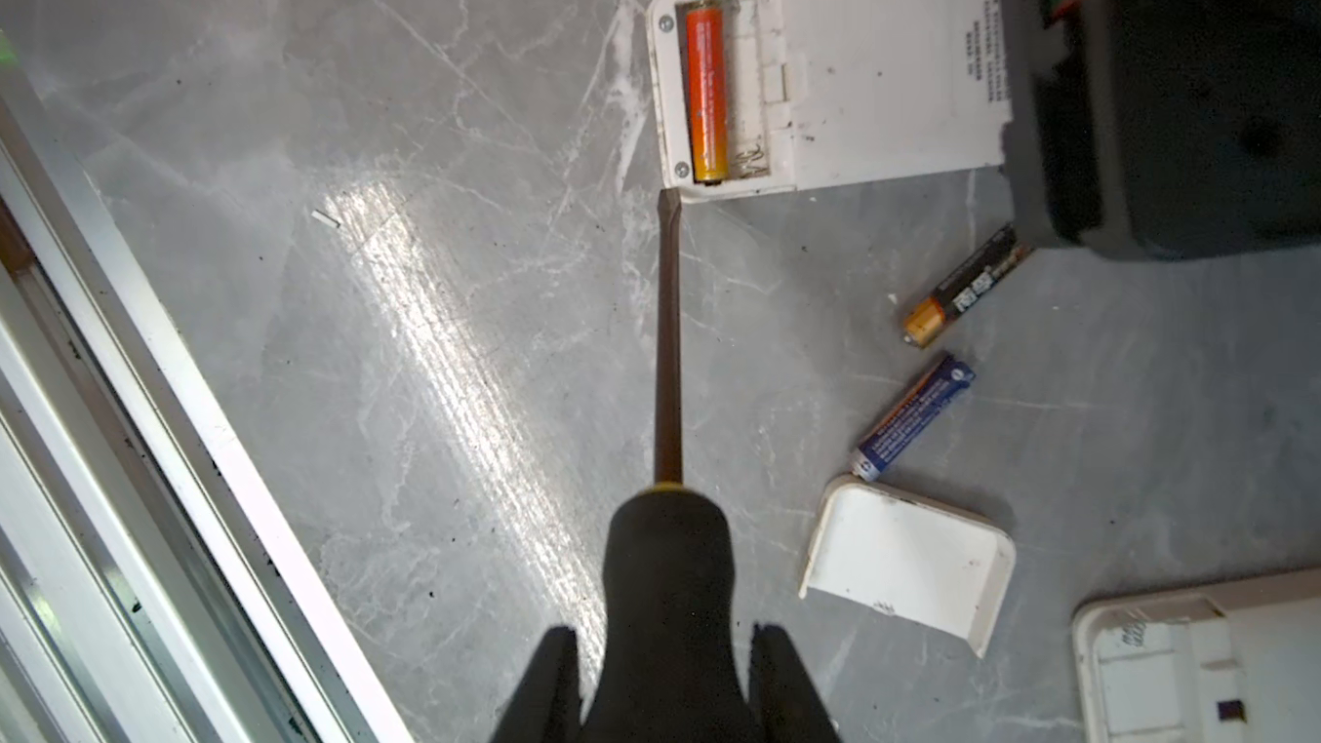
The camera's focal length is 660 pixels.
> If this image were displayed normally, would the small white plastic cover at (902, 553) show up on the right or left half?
right
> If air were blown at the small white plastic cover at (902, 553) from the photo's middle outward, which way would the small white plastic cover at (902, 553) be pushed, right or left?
right
